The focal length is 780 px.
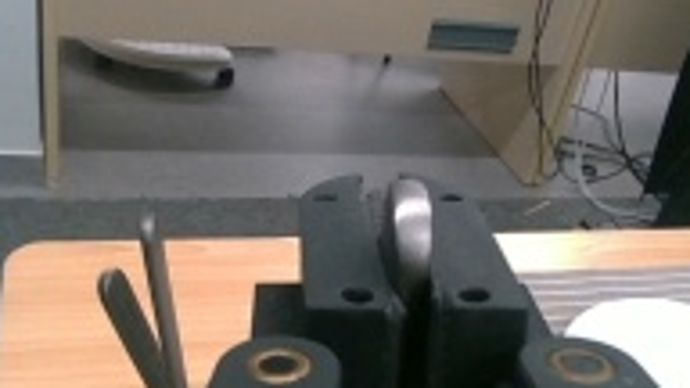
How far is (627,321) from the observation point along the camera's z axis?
530 millimetres

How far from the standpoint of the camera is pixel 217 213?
5.214 ft

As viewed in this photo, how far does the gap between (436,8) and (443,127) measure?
566 mm

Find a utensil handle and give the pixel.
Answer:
(407, 213)

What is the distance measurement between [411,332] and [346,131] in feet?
6.367

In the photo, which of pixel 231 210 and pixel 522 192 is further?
pixel 522 192

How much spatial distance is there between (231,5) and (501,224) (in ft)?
2.500

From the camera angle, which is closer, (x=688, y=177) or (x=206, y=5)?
(x=206, y=5)

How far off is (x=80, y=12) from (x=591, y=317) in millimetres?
1211

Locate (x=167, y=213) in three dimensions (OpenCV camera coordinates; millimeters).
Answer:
(-360, 40, 1556)

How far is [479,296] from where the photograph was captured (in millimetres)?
81

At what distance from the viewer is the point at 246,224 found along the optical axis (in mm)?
1576

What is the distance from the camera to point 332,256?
0.089 m

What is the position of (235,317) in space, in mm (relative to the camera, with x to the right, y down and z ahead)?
(-68, 76, 477)

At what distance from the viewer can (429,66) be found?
99.50 inches

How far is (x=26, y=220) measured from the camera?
145.1 cm

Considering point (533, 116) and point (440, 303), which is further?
point (533, 116)

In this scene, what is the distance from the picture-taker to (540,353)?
0.075m
